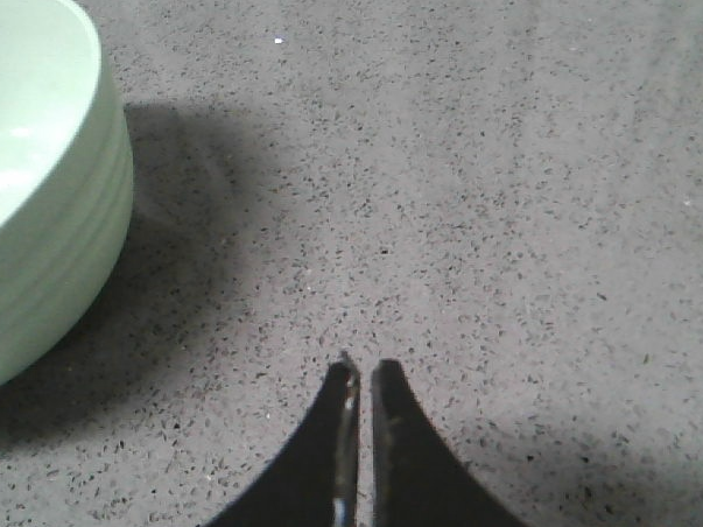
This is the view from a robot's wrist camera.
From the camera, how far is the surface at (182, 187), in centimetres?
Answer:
29.9
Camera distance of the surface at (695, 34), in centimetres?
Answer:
30.8
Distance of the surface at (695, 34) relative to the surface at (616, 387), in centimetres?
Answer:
21.9
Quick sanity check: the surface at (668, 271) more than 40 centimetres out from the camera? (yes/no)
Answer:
no
